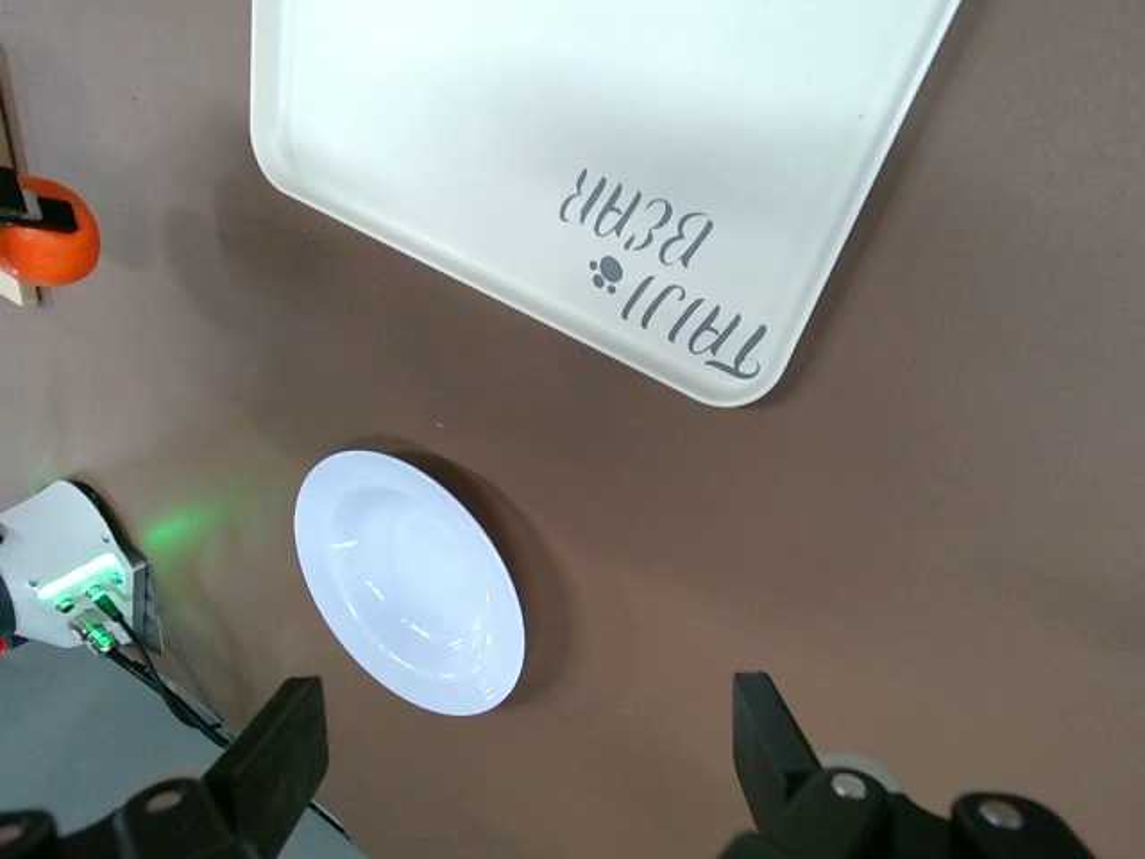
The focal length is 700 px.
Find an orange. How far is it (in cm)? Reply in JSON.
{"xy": [42, 258], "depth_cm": 42.5}
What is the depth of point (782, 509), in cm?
37.2
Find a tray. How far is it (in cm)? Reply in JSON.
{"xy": [646, 174], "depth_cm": 34.5}
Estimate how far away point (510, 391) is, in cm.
43.9
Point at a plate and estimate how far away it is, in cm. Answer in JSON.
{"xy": [407, 580], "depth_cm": 53.8}
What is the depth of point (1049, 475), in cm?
30.2
